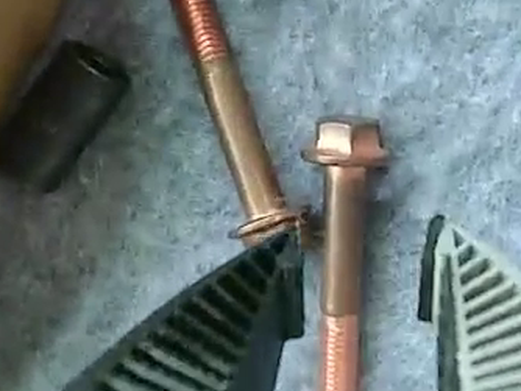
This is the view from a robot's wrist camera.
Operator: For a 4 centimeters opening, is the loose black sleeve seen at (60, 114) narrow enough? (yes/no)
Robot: Yes.
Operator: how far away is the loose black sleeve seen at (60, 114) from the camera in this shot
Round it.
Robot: Approx. 16 centimeters.
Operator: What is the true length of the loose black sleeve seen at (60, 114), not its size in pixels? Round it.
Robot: Approx. 4 centimeters.
